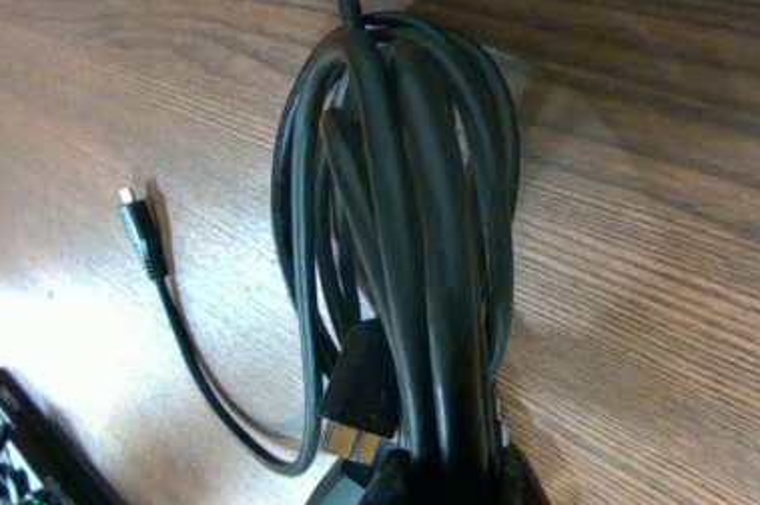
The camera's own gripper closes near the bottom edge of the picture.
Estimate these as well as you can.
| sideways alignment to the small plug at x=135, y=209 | 146 millimeters to the left |
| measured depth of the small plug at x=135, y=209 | 307 millimeters |
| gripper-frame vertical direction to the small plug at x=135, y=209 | down |
